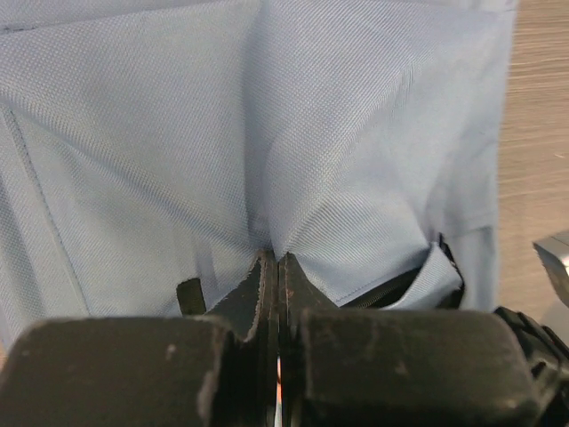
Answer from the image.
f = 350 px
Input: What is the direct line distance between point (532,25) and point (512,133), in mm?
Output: 94mm.
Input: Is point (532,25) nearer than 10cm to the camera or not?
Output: No.
